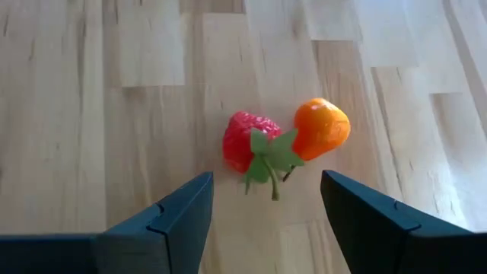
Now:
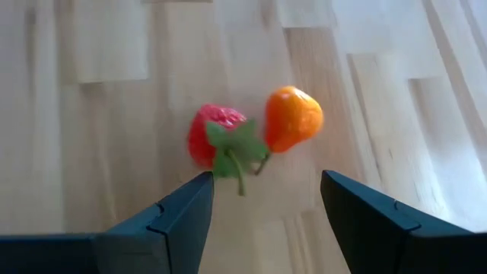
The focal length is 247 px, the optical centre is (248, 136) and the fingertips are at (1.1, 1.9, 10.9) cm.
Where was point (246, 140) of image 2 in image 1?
[281, 149]
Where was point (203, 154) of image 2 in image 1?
[239, 160]
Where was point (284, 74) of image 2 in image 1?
[311, 85]
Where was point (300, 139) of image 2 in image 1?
[327, 149]
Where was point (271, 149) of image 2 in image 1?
[301, 157]
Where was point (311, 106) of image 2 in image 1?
[340, 118]
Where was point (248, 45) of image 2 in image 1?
[278, 56]
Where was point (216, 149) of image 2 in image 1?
[253, 156]
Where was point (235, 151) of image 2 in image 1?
[269, 159]
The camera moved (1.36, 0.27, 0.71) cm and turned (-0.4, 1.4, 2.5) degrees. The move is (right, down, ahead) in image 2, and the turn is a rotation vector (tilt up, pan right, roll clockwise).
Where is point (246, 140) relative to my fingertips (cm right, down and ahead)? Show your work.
In image 1: (281, 149)
Lens distortion: small
Corrected for the turn = (281, 149) rotated by (0.4, -1.4, -2.5) degrees = (275, 146)
Parallax in x = 275 - 246 = 29 px
Pixels from centre = 275 - 248 = 27 px
Depth = (focal length * move right - pixels from centre * move ahead) / parallax = (247 * 1.36 - 27 * 0.71) / 29 = (335.92 - 19.17) / 29 = 316.75 / 29 = 10.9 cm
Right of the camera = (x - centre x) * depth / focal length = (246 - 248) * 10.9 / 247 = -0.1 cm
Down from the camera = (y - centre y) * depth / focal length = (140 - 136) * 10.9 / 247 = 0.2 cm
Offset = (right, down, depth) - fingertips = (-0.1, 0.2, 10.9) - (1.1, 1.9, 10.9) = (-1.2, -1.7, 0.0) cm
Would the fingertips close on that exact spot? maybe
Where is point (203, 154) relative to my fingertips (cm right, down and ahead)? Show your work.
In image 1: (239, 160)
Lens distortion: small
Corrected for the turn = (239, 160) rotated by (0.4, -1.4, -2.5) degrees = (234, 159)
Parallax in x = 234 - 203 = 31 px
Pixels from centre = 234 - 248 = -14 px
Depth = (focal length * move right - pixels from centre * move ahead) / parallax = (247 * 1.36 - (-14) * 0.71) / 31 = (335.92 - (-9.94)) / 31 = 345.86 / 31 = 11.2 cm
Right of the camera = (x - centre x) * depth / focal length = (203 - 248) * 11.2 / 247 = -2.0 cm
Down from the camera = (y - centre y) * depth / focal length = (154 - 136) * 11.2 / 247 = 0.8 cm
Offset = (right, down, depth) - fingertips = (-2.0, 0.8, 11.2) - (1.1, 1.9, 10.9) = (-3.1, -1.1, 0.3) cm
Would the fingertips close on that exact spot? maybe
